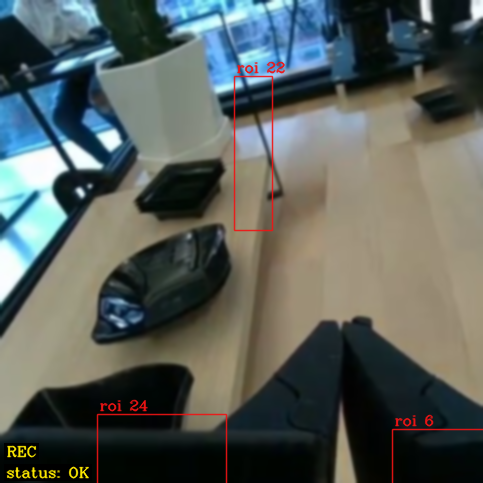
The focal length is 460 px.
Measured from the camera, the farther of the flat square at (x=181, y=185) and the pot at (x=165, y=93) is the pot.
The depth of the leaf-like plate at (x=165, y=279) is 29.7 centimetres.
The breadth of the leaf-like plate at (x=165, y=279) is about 9.2 centimetres.
